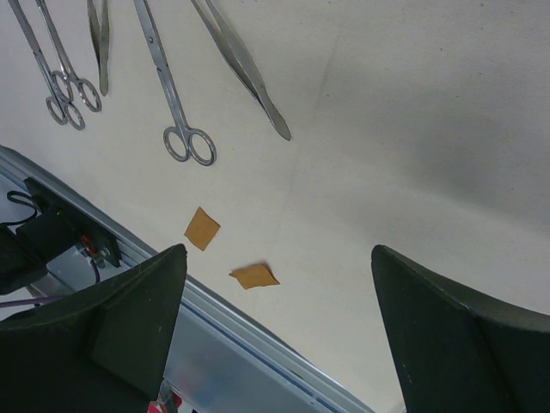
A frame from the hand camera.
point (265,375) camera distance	0.43 metres
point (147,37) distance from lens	0.21 metres
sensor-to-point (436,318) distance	0.09 metres
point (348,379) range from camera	0.32 metres
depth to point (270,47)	0.17 metres
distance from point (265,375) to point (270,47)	0.39 metres
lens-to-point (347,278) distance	0.24 metres
